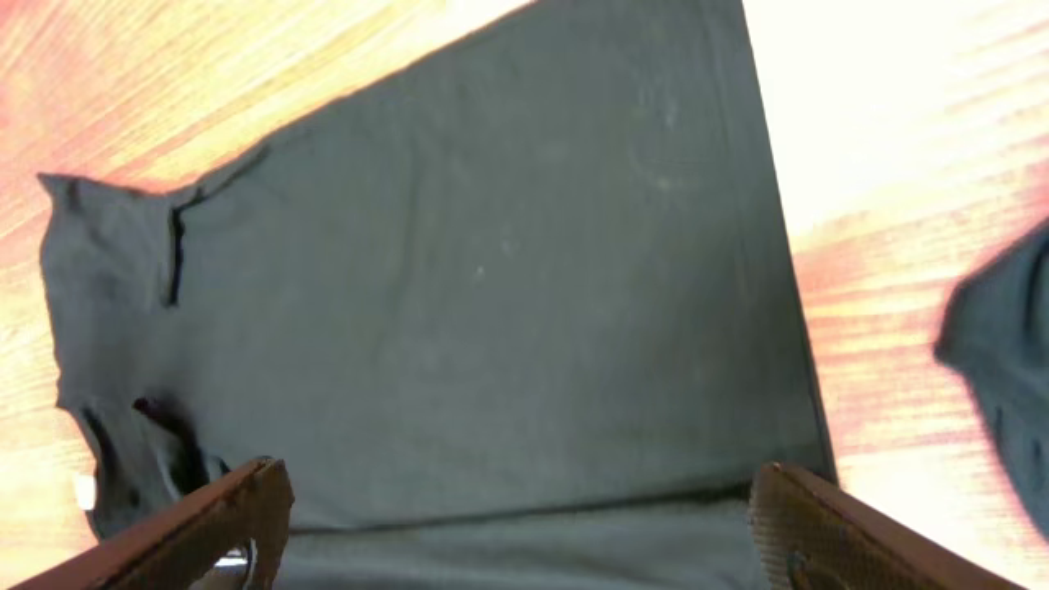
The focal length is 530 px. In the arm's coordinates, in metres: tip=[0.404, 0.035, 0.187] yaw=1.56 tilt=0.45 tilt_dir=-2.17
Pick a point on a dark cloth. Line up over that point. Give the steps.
Dark cloth: at (992, 344)
Spot straight below the gripper: (662, 296)
Gap right in the image ≈ 0.132 m
Gap up in the image ≈ -0.007 m
Image right, in the arm's axes = (cos(yaw), sin(yaw)) = (cos(1.56), sin(1.56)) = (0.011, 1.000)
Image up, in the arm's axes = (-sin(yaw), cos(yaw)) = (-1.000, 0.011)
Move = gap right · image right + gap up · image up = 0.132 · (0.011, 1.000) + (-0.007) · (-1.000, 0.011) = (0.008, 0.132) m
New position = tip + move = (0.404, 0.035) + (0.008, 0.132) = (0.412, 0.167) m
Distance to move = √(0.008² + 0.132²) = 0.132 m
Already lined up (within 0.02 m)? 0.132 ≥ 0.02, so no
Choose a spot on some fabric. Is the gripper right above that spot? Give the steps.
Fabric: at (456, 305)
Spot straight below the gripper: (662, 296)
Gap right in the image ≈ -0.121 m
Gap up in the image ≈ -0.016 m
Image right, in the arm's axes = (cos(yaw), sin(yaw)) = (cos(1.56), sin(1.56)) = (0.011, 1.000)
Image up, in the arm's axes = (-sin(yaw), cos(yaw)) = (-1.000, 0.011)
Move = gap right · image right + gap up · image up = -0.121 · (0.011, 1.000) + (-0.016) · (-1.000, 0.011) = (0.015, -0.121) m
New position = tip + move = (0.404, 0.035) + (0.015, -0.121) = (0.419, -0.086) m
Distance to move = √(0.015² + (-0.121)²) = 0.122 m
Lined up (within 0.02 m)? 0.122 ≥ 0.02, so no
